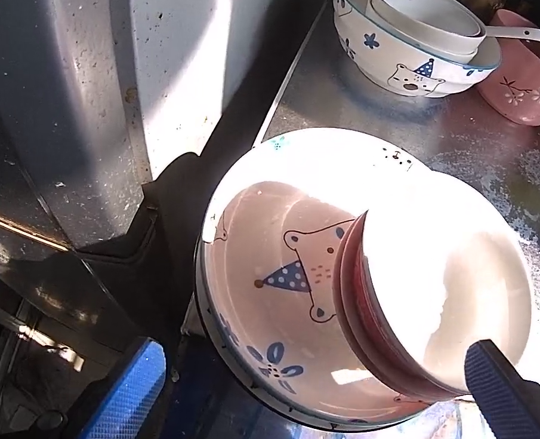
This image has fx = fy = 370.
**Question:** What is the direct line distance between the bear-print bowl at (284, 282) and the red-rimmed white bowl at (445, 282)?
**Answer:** ~9.4 cm

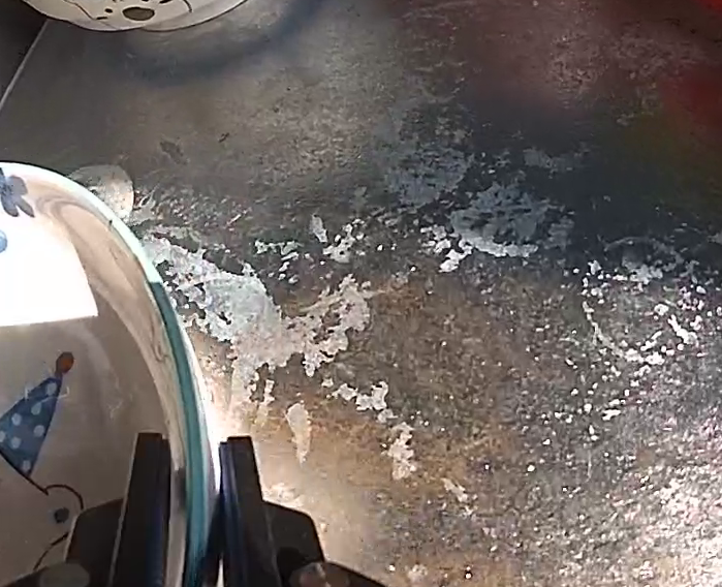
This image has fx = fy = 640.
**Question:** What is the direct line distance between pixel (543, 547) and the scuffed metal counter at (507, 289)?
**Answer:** ~8.2 cm

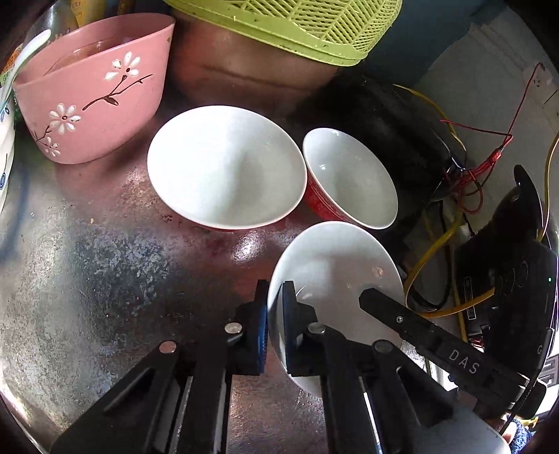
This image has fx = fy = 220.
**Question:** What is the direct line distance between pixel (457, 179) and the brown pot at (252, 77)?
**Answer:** ~26.6 cm

